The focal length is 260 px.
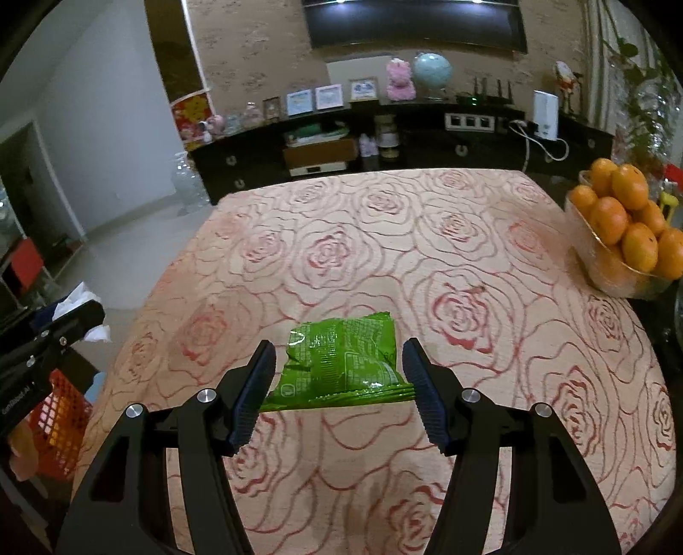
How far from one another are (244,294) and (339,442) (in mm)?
193

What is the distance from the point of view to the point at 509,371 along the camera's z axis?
0.552 feet

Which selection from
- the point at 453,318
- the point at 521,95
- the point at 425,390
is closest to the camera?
the point at 425,390

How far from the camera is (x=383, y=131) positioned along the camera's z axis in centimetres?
117.1

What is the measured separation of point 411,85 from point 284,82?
2.604 ft

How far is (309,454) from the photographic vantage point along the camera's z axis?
0.507 feet

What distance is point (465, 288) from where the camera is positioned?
0.237 m

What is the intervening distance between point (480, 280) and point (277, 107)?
1.253 meters

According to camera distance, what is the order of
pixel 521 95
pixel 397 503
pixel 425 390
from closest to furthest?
pixel 425 390, pixel 397 503, pixel 521 95

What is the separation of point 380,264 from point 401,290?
4.5 cm

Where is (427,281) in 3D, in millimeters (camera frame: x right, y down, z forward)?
(87, 1, 252)

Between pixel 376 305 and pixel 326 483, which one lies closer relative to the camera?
pixel 326 483

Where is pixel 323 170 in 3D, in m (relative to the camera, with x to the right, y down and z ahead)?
(-0.081, -0.552, 1.246)

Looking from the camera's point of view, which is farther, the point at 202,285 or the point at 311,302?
the point at 202,285

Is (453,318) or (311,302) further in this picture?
(311,302)

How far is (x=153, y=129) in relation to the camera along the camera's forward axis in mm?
1407

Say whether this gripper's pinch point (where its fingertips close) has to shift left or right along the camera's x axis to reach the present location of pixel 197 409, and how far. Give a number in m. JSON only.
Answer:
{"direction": "left", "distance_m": 0.044}

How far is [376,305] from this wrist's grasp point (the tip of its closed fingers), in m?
0.119

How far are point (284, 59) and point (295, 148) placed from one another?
663 millimetres

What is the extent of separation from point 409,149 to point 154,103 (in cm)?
185.1

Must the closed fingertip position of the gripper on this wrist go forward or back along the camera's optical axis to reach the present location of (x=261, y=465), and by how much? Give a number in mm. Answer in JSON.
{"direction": "forward", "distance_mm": 21}

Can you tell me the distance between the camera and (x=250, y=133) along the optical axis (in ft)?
3.563

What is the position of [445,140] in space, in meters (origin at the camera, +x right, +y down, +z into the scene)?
(0.458, -0.608, 0.957)

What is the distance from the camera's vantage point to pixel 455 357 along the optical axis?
18.9 centimetres

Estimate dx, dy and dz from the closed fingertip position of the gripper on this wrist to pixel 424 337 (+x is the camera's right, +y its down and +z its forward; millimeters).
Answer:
(70, 11, 80)

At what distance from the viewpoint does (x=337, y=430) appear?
0.166 m

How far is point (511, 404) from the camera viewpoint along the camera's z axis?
149 millimetres
